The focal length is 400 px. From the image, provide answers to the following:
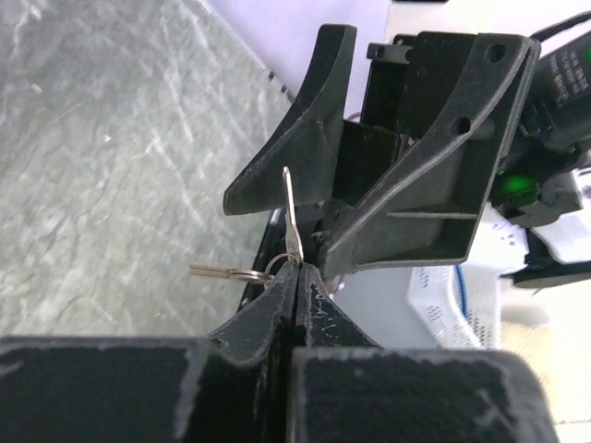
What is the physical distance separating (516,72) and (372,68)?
9.0 centimetres

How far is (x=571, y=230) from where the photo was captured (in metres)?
0.379

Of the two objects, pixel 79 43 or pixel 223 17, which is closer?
pixel 79 43

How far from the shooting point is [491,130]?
6.61 inches

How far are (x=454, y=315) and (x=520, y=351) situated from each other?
998 millimetres

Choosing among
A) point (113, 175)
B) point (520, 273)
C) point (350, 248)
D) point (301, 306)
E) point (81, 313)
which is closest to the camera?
point (301, 306)

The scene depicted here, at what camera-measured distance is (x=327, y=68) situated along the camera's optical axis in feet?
0.710

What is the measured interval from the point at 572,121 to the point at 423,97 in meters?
0.098

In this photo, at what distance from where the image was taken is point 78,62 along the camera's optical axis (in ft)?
1.290

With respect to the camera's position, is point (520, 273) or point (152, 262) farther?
point (520, 273)

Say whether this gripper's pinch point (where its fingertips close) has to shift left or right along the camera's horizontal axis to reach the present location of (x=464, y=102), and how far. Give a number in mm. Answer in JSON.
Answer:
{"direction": "right", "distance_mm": 67}

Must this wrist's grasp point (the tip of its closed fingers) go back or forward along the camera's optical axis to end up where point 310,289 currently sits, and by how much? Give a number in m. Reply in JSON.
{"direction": "back", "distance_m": 0.037}

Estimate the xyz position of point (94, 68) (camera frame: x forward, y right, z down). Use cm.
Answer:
(40.4, -19.8, -15.1)

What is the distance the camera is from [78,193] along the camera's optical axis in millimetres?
364

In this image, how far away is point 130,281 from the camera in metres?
0.381

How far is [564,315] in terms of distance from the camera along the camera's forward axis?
1.610 metres

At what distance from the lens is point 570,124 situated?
22.1 cm

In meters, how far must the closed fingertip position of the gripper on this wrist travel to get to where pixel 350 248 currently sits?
0.022

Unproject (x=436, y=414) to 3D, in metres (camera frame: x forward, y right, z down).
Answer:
(0.030, 0.011, 0.015)

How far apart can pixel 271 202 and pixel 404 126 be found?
81 millimetres

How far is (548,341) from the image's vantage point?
57.23 inches

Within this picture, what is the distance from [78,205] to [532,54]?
358 millimetres

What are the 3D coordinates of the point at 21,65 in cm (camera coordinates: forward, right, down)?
(35.5, -23.5, -13.5)

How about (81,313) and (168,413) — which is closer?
(168,413)

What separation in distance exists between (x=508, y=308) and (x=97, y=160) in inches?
68.96

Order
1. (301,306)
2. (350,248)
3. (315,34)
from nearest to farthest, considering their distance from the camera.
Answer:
(301,306), (350,248), (315,34)

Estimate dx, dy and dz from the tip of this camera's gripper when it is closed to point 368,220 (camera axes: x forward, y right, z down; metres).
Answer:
(0.007, 0.027, -0.019)
